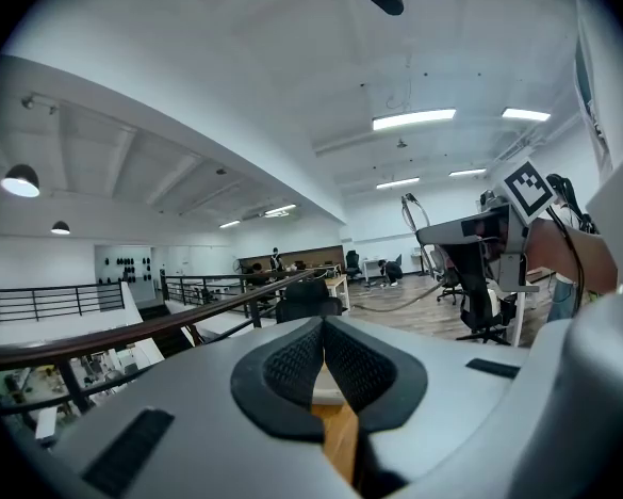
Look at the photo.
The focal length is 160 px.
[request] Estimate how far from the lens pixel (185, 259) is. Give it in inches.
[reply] 218.4 in
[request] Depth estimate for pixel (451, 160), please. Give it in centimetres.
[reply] 355.9 cm
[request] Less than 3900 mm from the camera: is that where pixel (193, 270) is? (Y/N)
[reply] N
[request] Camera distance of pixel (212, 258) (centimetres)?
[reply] 623.5 cm
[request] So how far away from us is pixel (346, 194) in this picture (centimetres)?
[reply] 562.0 cm
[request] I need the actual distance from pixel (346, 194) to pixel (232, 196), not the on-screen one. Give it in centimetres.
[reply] 401.2 cm
